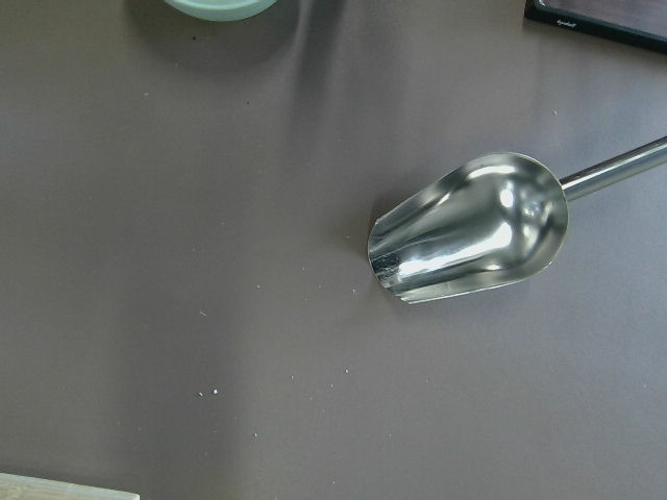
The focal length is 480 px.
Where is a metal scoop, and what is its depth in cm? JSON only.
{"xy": [487, 226], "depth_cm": 37.0}
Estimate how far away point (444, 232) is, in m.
0.370
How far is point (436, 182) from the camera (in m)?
0.366
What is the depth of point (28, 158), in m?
0.364
